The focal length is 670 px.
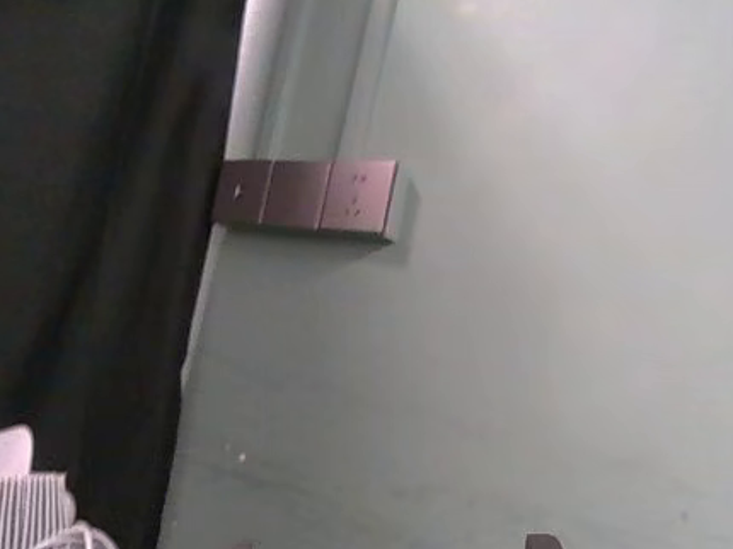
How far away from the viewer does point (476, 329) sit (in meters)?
0.71

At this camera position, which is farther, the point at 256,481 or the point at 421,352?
the point at 256,481

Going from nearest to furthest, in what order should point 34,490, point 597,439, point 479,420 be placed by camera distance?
1. point 34,490
2. point 597,439
3. point 479,420

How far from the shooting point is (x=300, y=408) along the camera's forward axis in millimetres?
795

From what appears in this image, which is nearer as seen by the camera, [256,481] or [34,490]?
[34,490]

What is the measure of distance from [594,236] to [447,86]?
0.25 metres

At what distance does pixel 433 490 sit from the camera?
0.70 meters

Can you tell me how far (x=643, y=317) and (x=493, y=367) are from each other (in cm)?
15.3

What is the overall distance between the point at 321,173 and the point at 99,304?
31.6cm

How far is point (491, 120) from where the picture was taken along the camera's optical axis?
751mm

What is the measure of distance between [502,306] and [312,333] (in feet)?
0.76

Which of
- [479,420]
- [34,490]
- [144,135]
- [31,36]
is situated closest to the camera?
[34,490]

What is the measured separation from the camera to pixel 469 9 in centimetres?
78.8

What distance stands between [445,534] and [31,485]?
1.746 ft

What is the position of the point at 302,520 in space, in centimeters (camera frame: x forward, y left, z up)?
(76.7, 7.5, -28.8)

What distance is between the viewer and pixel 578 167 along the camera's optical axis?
2.287 ft

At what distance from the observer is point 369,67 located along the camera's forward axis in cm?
84.3

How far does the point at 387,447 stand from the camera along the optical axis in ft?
2.41

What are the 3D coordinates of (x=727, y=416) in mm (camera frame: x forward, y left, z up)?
(596, -319, -126)

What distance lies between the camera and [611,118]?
0.69 meters

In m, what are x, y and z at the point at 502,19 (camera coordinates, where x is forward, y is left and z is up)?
(0.768, -0.151, 0.284)

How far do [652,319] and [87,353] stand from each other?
2.080ft
